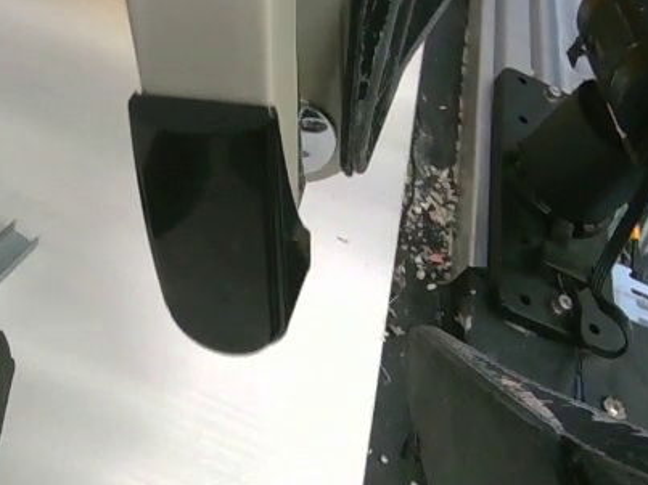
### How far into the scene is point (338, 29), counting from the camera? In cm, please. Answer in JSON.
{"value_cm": 14.3}

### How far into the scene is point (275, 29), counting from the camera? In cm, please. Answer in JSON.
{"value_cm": 10.9}

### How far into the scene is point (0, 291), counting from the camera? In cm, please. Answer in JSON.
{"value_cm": 25.9}

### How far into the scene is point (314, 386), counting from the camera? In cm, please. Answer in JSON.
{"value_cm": 29.8}

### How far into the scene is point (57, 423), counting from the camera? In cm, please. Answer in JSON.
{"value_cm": 24.1}

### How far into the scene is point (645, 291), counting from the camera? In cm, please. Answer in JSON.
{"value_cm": 42.2}

